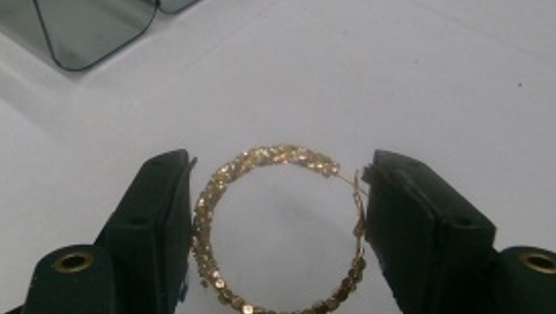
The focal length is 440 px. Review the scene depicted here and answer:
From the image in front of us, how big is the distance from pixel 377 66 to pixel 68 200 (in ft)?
0.514

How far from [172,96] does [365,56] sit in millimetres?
101

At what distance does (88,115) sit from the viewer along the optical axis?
180 millimetres

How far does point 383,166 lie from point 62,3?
5.47 inches

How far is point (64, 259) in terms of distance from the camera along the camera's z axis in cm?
6.8

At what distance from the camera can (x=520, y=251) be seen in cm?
7.3

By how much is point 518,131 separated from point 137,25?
184 millimetres

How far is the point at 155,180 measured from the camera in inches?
3.47

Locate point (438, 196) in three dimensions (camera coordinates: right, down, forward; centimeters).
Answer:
(3.0, 0.7, 8.4)

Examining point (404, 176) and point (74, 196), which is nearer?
point (404, 176)

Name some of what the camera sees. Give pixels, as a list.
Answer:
- gold beaded hoop (278, 235)

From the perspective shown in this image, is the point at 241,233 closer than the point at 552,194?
Yes

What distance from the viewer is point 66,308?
5.7 centimetres

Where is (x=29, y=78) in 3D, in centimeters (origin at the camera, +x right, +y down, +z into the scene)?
(-11.0, -3.5, 18.8)

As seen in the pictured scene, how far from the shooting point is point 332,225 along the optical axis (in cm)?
16.6

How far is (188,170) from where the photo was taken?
9.7cm

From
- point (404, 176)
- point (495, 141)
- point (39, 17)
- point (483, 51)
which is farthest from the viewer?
point (483, 51)

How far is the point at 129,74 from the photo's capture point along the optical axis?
198mm
